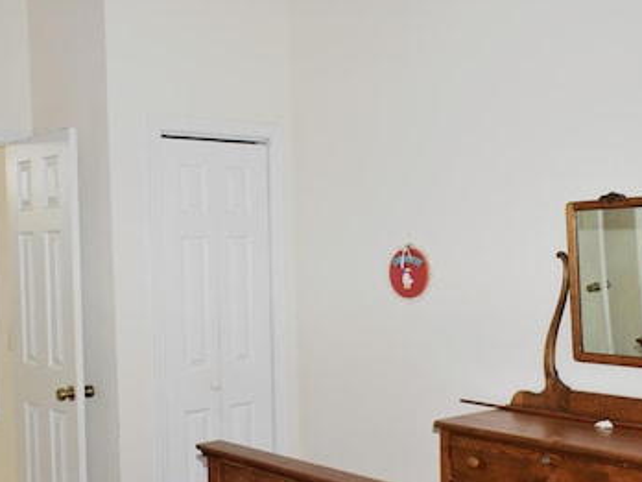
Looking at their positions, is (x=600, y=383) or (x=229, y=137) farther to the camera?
(x=229, y=137)

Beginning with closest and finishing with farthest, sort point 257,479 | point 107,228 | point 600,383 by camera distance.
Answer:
point 257,479 < point 600,383 < point 107,228

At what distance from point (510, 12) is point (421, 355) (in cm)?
142

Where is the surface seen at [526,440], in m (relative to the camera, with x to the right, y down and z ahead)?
(0.67, 0.65, 2.96)

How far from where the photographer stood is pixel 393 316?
3988mm

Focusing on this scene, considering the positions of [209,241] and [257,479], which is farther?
[209,241]

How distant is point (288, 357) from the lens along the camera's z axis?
4.47 m

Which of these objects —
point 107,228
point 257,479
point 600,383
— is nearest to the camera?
point 257,479

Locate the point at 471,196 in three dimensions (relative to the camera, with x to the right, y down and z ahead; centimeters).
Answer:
(59, -17, 366)

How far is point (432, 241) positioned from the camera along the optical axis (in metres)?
3.81

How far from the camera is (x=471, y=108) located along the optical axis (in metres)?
3.67

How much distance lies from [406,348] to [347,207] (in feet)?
2.39

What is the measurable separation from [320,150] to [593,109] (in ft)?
4.84

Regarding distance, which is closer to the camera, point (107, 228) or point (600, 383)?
point (600, 383)

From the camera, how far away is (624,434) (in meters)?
2.97

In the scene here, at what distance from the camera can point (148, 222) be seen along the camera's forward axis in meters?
3.95

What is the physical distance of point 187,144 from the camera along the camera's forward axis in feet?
13.5

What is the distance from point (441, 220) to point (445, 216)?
2 cm

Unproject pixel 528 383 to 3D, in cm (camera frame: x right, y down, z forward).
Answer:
(78, 54, 344)

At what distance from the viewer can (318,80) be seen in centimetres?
438

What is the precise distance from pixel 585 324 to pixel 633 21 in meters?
1.03

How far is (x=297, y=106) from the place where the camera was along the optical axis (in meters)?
4.50

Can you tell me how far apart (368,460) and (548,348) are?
3.82ft
